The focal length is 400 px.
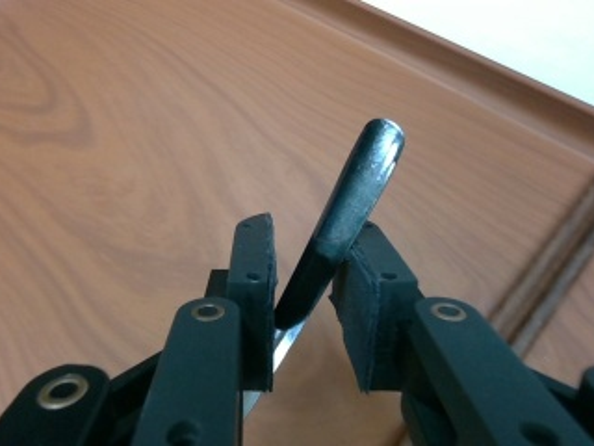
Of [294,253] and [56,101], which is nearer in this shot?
[294,253]

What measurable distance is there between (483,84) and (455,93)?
10 millimetres

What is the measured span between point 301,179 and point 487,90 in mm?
80

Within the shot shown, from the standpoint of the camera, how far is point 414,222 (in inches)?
5.84

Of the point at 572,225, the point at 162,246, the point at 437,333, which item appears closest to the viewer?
the point at 437,333

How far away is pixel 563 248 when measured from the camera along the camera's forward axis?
136 millimetres

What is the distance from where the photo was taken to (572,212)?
14.1 centimetres

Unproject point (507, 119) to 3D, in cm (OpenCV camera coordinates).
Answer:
(7.9, -3.9, 15.8)

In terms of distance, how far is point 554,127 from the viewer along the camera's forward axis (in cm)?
15.2

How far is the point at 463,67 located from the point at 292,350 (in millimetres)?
127

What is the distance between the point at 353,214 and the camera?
0.09 meters

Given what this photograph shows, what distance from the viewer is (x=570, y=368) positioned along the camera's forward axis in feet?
0.41

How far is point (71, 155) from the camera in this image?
185 mm

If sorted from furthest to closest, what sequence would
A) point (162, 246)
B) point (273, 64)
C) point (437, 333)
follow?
point (273, 64)
point (162, 246)
point (437, 333)

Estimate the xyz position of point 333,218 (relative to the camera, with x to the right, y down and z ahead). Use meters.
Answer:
(0.007, -0.001, 0.086)

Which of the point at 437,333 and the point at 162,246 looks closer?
the point at 437,333

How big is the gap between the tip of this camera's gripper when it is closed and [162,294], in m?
0.07

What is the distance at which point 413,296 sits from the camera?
7.8 cm

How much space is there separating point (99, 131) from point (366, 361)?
16.9cm

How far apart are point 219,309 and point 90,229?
125 mm

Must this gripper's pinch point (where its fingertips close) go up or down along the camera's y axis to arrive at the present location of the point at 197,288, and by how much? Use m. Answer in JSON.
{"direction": "down", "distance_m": 0.019}

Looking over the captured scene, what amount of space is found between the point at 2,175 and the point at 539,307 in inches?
9.18

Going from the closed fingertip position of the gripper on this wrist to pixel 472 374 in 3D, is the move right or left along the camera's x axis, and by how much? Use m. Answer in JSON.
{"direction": "right", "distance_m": 0.023}

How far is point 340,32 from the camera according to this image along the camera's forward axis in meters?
0.18

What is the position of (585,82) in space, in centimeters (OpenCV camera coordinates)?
(11.0, -5.4, 16.1)

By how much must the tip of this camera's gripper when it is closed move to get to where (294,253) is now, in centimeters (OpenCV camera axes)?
(-0.2, 0.5, 3.7)

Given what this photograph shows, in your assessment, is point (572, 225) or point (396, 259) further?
point (572, 225)
